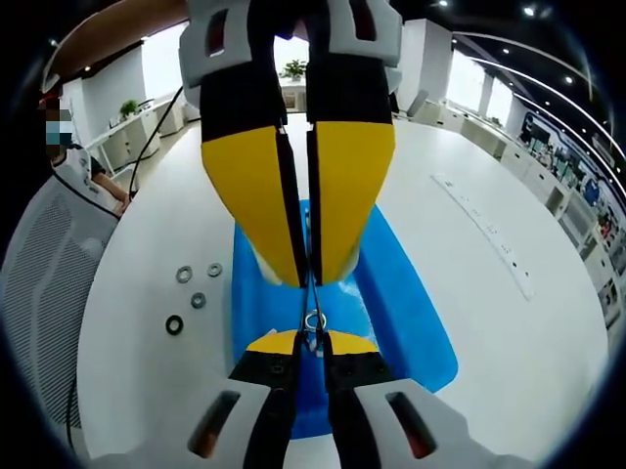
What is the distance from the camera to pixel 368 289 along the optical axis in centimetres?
17.5

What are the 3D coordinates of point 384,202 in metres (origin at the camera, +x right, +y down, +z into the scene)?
(0.098, -0.050, 0.273)

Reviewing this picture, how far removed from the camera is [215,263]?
0.189m

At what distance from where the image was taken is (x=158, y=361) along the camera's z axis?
0.114m

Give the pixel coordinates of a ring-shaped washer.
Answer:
(313, 319)

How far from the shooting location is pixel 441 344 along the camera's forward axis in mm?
96

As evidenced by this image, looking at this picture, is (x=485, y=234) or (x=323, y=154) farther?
(x=485, y=234)

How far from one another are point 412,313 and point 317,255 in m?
0.105

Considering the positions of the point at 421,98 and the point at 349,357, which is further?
the point at 421,98

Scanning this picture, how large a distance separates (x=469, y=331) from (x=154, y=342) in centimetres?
29.4

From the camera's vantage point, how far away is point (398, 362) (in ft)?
0.422

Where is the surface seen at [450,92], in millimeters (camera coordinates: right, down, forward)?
(2874, -3106, 2825)

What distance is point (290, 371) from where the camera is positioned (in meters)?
0.068

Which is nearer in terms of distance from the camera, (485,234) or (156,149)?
(485,234)

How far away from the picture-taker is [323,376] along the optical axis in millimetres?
124

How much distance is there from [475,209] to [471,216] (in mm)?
35

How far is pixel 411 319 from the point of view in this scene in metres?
0.127

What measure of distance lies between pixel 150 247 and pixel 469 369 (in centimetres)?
36.8
